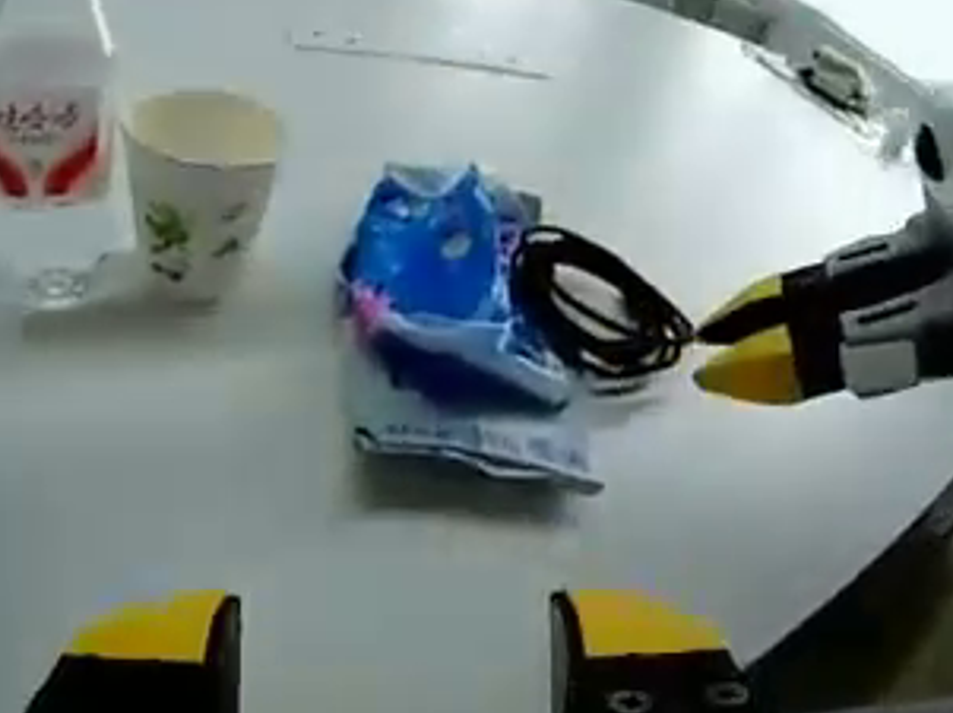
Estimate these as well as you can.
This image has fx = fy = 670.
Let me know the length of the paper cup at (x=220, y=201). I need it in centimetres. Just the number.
9.5
